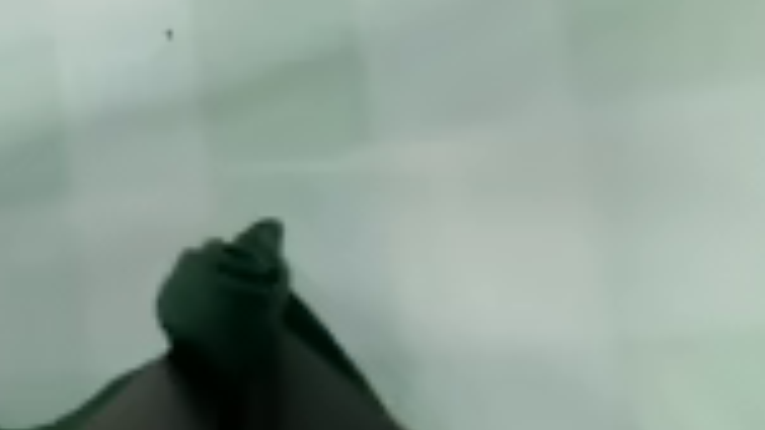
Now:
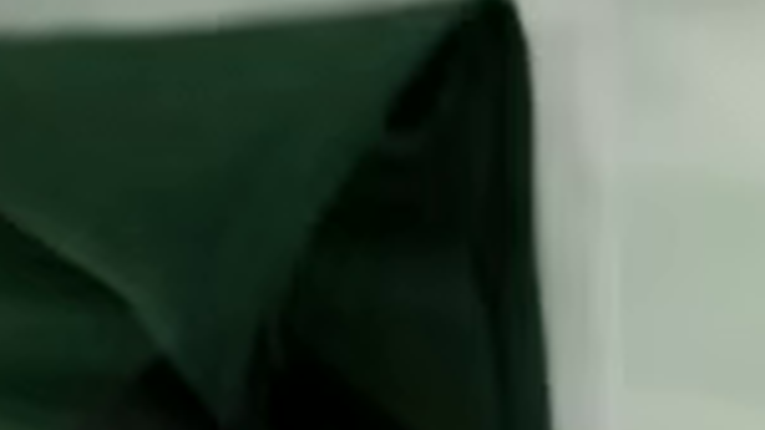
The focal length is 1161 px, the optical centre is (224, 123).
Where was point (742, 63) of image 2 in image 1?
out of view
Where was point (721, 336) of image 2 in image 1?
out of view
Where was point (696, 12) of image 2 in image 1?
out of view
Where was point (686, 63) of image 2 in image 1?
out of view
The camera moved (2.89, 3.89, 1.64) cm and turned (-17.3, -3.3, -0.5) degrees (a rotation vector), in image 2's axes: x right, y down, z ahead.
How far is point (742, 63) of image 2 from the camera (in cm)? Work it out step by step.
Same point in image 1: out of view, so can't triangulate
Depth by eye ≈ 18.3 cm
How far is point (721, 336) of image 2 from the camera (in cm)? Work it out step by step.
Same point in image 1: out of view, so can't triangulate
Depth by eye ≈ 19.8 cm
